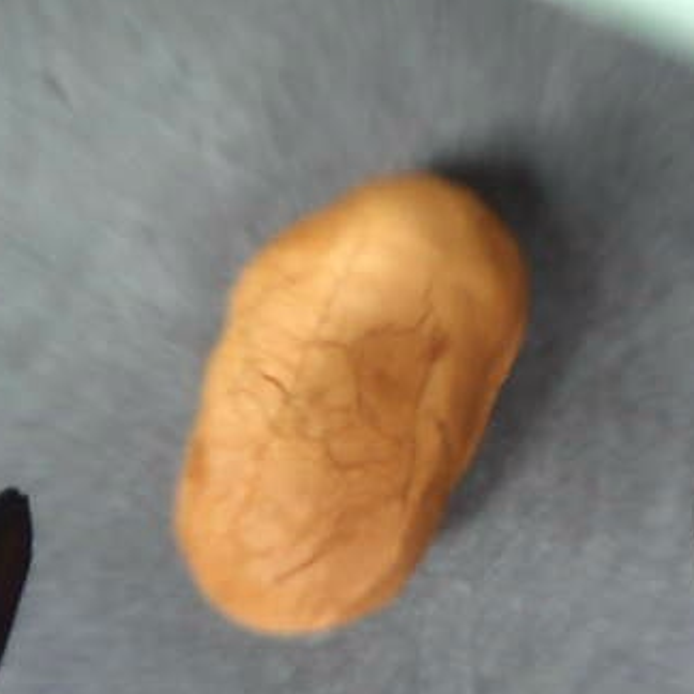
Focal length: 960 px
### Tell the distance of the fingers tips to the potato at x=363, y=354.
1.8 inches.

